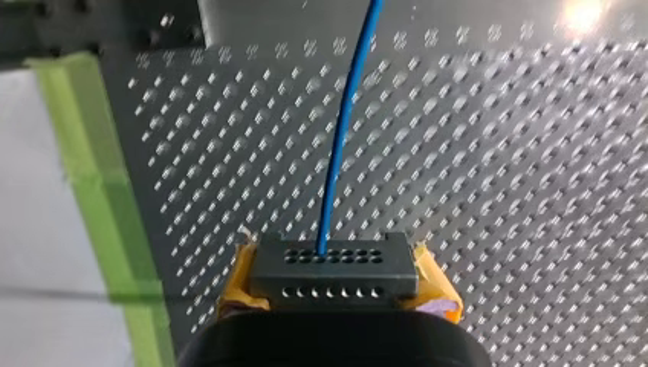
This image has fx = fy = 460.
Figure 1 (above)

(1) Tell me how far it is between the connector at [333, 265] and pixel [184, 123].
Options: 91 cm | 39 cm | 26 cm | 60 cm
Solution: 26 cm
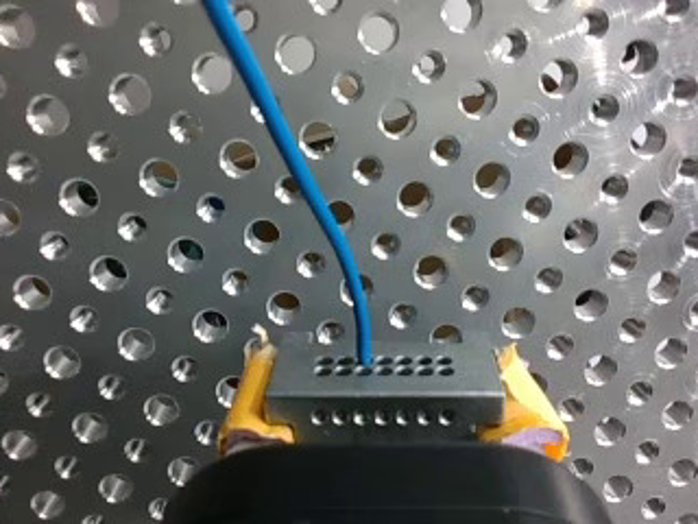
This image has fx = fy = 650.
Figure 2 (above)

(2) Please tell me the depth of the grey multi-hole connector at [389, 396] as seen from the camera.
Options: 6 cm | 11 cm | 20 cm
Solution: 11 cm
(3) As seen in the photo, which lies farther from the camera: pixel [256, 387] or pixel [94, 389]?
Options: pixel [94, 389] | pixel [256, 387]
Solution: pixel [94, 389]
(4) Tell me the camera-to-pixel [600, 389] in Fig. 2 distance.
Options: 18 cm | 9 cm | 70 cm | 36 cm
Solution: 18 cm
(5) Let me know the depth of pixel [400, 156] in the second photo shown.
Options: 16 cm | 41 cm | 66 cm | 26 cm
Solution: 16 cm
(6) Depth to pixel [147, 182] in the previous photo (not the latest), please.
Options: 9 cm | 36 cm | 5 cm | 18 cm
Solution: 36 cm
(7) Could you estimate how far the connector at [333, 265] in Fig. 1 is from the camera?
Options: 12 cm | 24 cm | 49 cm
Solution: 12 cm
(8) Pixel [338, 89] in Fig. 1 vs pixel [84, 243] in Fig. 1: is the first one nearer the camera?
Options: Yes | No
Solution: Yes
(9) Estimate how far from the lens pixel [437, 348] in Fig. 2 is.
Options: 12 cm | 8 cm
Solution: 12 cm
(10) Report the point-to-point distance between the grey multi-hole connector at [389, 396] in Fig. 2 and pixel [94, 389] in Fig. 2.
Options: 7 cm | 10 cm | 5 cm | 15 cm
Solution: 10 cm
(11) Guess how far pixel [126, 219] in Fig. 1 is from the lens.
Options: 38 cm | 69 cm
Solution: 38 cm
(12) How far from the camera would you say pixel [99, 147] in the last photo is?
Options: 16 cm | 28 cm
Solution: 16 cm
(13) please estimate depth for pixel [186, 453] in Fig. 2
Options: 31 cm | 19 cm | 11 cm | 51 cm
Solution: 19 cm
